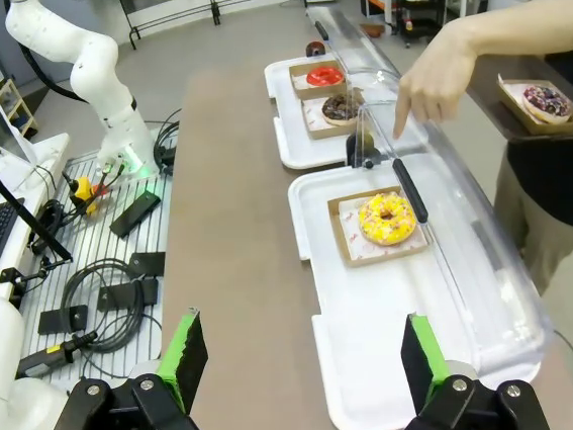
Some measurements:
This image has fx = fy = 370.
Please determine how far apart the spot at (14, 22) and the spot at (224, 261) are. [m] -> ~0.763 m.
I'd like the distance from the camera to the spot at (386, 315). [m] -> ~0.513 m.
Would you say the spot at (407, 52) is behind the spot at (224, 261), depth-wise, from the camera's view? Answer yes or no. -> Yes.
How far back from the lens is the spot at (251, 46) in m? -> ~3.131 m.
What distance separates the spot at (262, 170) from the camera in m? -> ~0.748 m.
